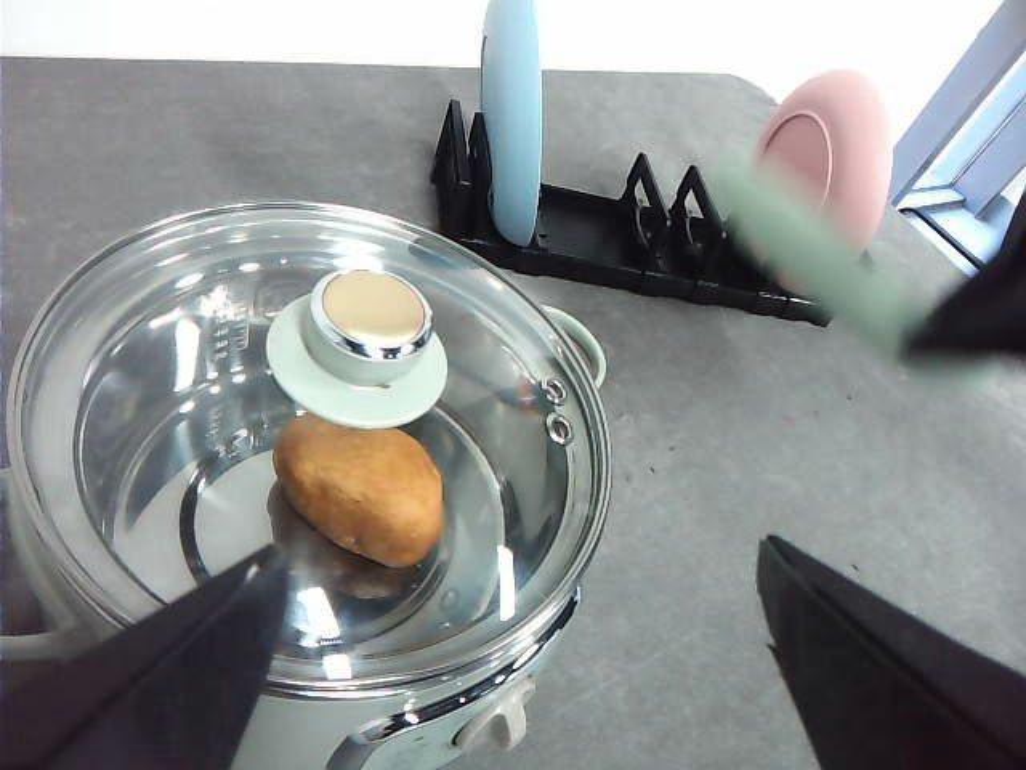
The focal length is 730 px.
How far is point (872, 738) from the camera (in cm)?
9.2
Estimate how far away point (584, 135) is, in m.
0.848
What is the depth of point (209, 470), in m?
0.383
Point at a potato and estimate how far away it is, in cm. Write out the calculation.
Pixel: (364, 488)
Edges: (274, 449), (443, 518)
Size in pixels = √((443 - 274)² + (518 - 449)²) = 183 px
Real size ≈ 8.9 cm
Distance = focal length × real size / size in pixels = 730 × 8.9 / 183 = 35.5 cm
